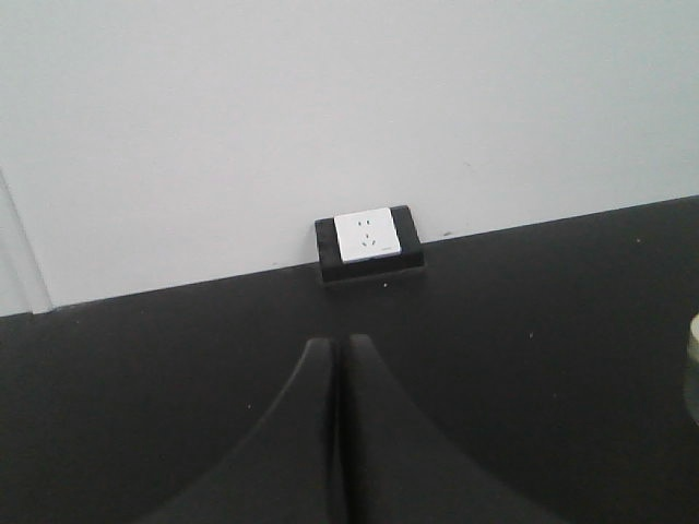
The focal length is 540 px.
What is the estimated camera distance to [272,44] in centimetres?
72.3

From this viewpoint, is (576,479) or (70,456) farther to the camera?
(70,456)

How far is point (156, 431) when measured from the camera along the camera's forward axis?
20.00 inches

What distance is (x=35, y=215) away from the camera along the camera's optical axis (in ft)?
2.565

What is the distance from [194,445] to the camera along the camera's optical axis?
48.1cm

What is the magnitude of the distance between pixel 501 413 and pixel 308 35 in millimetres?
531

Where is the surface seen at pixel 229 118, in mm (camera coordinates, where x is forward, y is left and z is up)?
(755, 150, 168)

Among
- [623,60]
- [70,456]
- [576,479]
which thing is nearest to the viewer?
[576,479]

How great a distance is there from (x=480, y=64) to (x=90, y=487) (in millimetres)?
682

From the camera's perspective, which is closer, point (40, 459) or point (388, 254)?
point (40, 459)

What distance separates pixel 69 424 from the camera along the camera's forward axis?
54.0 cm

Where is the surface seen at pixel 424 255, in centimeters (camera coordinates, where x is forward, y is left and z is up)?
(79.2, -13.0, -2.7)

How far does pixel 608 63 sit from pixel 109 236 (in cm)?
77.1

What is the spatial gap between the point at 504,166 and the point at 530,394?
16.81 inches

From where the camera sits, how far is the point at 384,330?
0.614 meters

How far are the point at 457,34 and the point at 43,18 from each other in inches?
21.45

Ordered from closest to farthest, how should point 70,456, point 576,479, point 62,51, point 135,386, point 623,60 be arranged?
point 576,479, point 70,456, point 135,386, point 62,51, point 623,60

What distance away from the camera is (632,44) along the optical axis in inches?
29.97

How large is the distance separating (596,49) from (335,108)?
14.89 inches

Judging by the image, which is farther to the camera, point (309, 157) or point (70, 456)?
point (309, 157)

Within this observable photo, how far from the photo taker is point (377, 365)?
99 millimetres

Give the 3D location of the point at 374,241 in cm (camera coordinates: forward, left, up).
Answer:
(76.4, -5.4, -0.6)

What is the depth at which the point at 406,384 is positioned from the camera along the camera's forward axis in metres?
0.513
